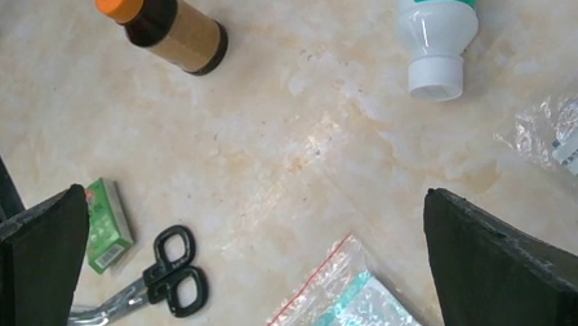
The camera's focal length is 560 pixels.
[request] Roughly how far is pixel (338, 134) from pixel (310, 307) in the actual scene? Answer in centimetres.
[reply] roughly 10.6cm
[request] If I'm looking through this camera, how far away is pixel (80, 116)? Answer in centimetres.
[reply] roughly 47.7cm
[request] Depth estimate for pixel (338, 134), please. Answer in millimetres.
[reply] roughly 353mm
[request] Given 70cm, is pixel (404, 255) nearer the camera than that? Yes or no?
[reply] yes
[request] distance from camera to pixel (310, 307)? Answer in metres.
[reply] roughly 0.338m
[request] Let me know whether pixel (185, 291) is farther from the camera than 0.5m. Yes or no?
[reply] no
